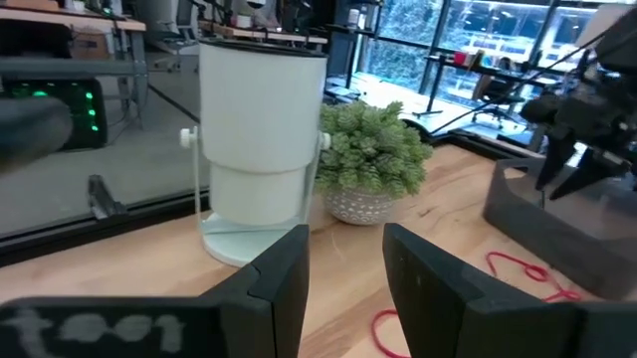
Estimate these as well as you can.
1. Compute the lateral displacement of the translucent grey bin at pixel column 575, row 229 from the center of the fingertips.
Estimate: 26.8 centimeters right.
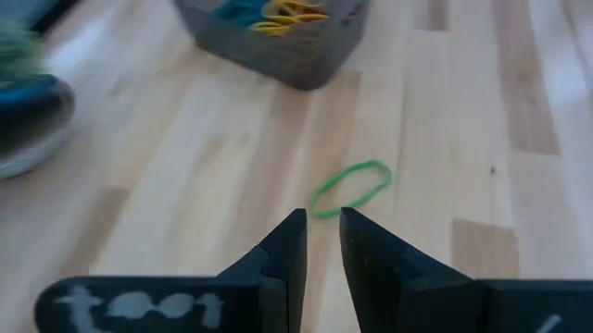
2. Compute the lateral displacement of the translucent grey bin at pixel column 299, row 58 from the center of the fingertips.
Estimate: 1.0 centimeters left.
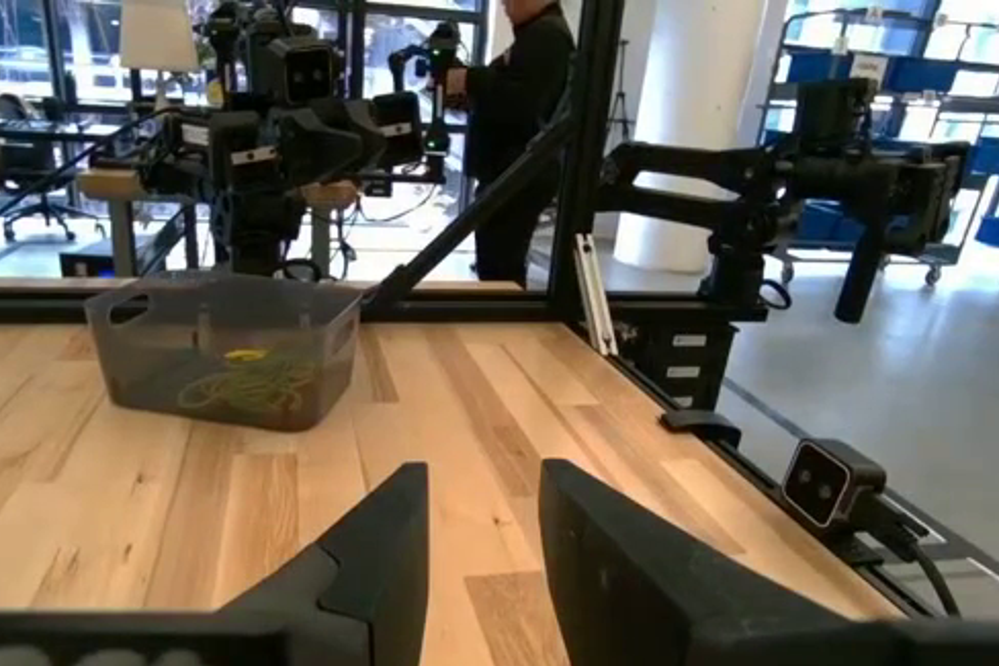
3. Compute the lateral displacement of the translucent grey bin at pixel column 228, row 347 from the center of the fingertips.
Estimate: 16.0 centimeters left.
